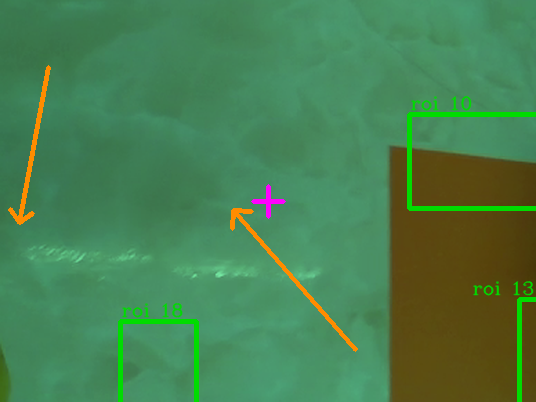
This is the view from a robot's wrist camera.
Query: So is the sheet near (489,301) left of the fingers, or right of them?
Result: right
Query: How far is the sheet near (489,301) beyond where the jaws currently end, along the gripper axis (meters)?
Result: 0.116 meters
